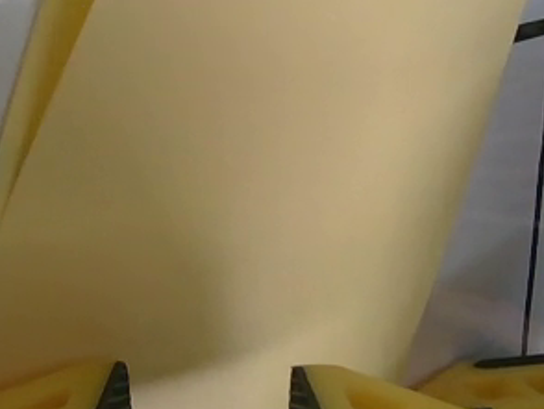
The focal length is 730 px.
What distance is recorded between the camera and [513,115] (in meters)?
0.175

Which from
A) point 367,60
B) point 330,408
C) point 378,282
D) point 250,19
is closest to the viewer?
point 330,408

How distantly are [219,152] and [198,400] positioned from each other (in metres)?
0.038

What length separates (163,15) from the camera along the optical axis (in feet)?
0.293

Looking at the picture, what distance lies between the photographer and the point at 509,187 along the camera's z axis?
182 millimetres

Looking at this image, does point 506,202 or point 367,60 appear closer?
point 367,60

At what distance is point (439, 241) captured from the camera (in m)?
0.160

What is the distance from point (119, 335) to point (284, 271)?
3.3cm

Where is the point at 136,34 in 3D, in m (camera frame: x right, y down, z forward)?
(-0.017, -0.021, 0.087)

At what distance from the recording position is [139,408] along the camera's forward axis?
0.337 ft

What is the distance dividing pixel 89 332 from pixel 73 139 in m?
0.025

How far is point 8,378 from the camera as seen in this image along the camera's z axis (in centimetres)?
8.6

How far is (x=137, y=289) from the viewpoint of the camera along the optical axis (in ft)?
0.320

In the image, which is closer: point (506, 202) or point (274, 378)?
point (274, 378)

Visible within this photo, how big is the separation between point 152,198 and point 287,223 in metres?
0.029

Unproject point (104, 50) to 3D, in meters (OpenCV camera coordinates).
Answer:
(-0.020, -0.018, 0.084)

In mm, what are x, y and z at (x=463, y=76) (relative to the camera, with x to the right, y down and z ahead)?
(39, -26, 151)

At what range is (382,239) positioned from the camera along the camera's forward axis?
14.1cm

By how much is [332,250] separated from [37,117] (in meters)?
0.064

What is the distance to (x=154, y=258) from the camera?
9.8 centimetres

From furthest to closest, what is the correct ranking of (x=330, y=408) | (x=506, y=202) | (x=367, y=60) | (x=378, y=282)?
1. (x=506, y=202)
2. (x=378, y=282)
3. (x=367, y=60)
4. (x=330, y=408)

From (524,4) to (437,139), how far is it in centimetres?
4.3

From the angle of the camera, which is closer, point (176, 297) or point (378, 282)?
point (176, 297)
